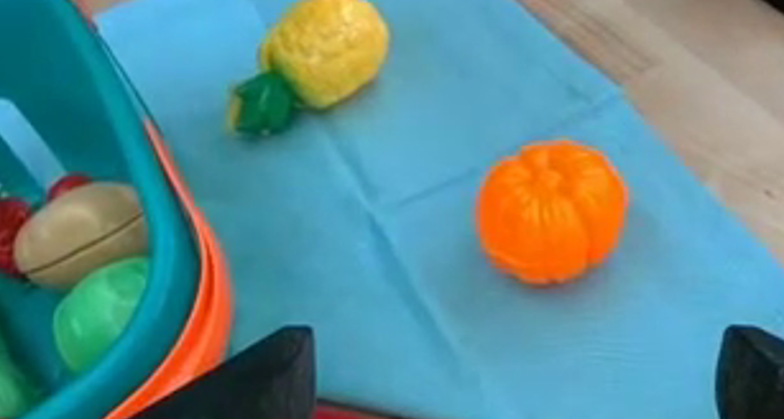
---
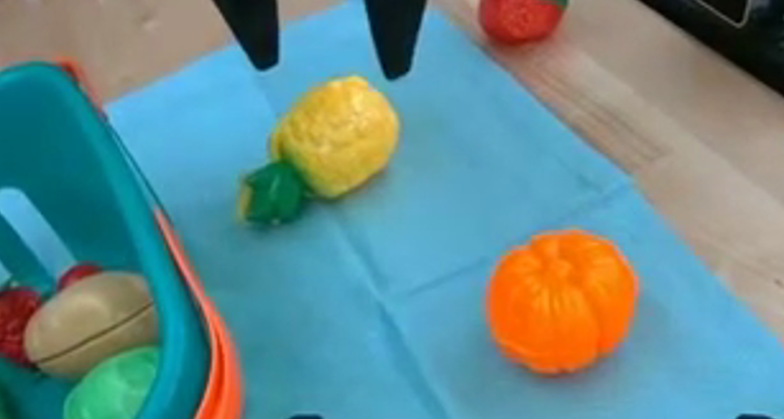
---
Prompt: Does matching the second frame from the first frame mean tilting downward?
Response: no

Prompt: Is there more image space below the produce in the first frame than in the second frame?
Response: yes

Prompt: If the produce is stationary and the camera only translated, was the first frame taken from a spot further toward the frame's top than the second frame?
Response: no

